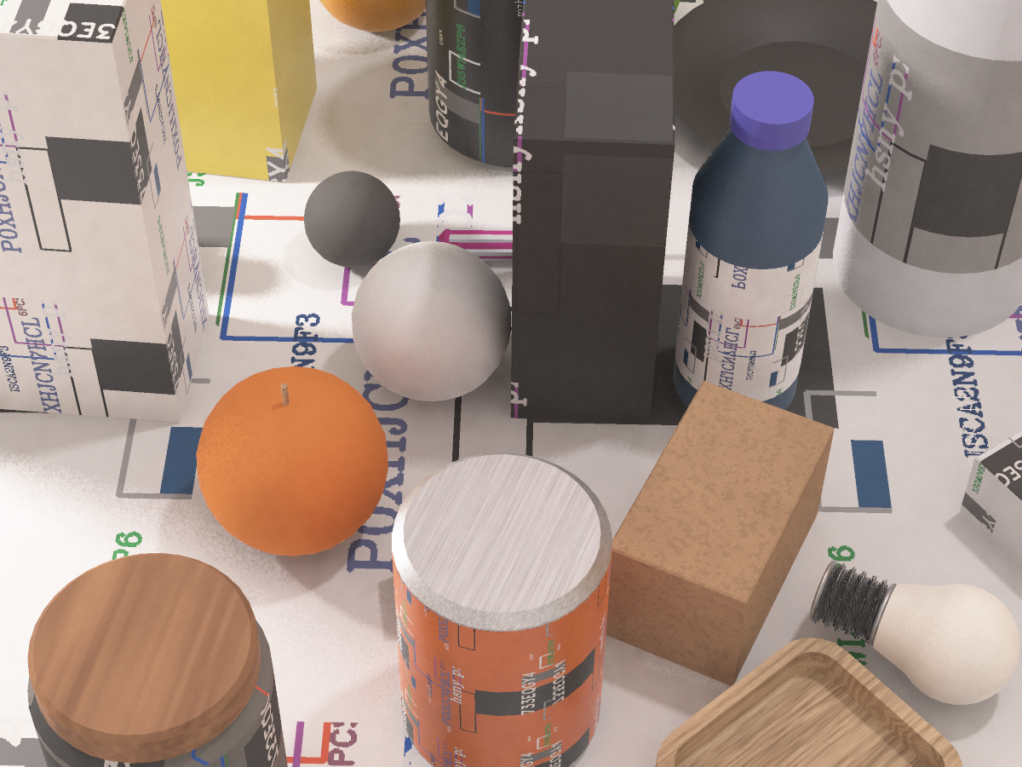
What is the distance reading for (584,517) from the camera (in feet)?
2.21

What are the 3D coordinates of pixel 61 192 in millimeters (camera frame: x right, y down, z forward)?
(-167, -71, 748)

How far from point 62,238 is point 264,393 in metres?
0.10

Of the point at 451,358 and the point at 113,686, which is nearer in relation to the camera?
the point at 113,686

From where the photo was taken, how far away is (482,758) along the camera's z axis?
0.71 m

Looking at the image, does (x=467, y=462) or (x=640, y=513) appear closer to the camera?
(x=467, y=462)

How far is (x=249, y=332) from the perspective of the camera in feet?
2.88

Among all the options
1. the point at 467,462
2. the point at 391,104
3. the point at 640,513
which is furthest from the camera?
the point at 391,104

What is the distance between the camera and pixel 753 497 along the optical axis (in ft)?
2.46

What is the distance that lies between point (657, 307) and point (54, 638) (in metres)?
0.28

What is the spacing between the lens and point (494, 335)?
818mm

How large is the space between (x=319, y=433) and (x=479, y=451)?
9.9cm

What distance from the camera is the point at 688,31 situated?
3.263 ft

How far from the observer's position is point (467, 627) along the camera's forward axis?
65.1cm

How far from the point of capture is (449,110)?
0.93 metres

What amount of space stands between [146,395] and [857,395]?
0.30 m

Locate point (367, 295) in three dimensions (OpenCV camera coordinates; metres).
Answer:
(-0.059, -0.036, 0.819)
